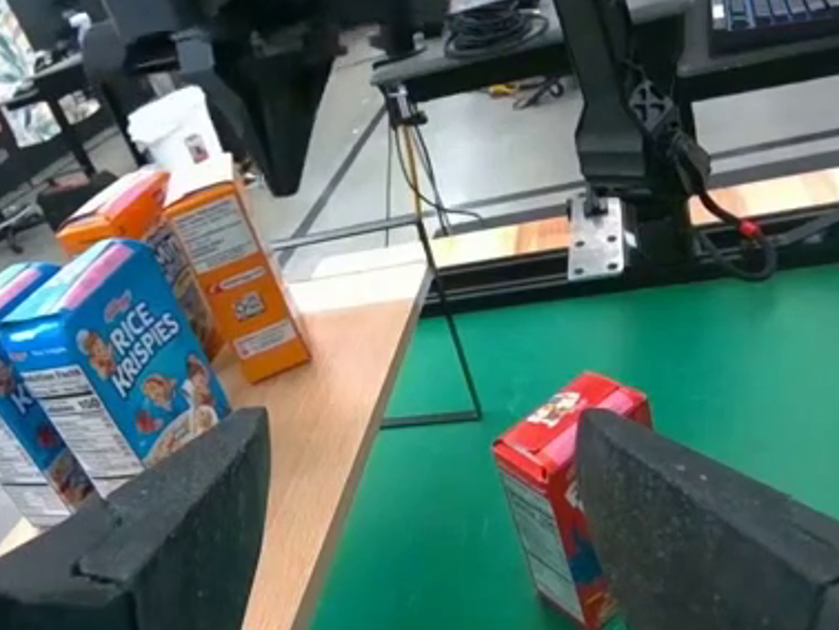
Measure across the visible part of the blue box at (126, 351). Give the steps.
Actual size ≈ 7.9 cm
Edges: (43, 405), (183, 316)
Size in pixels = √((183 − 43)² + (405 − 316)²) = 166 px
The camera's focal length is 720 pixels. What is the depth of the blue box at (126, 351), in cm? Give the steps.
Distance = focal length × actual size / size in pixels = 720 × 7.9 / 166 = 34.3 cm
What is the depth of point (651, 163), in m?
0.579
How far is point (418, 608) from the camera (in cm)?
44.4
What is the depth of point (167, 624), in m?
0.066
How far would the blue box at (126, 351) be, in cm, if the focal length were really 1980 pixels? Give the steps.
Distance = focal length × actual size / size in pixels = 1980 × 7.9 / 166 = 94.2 cm
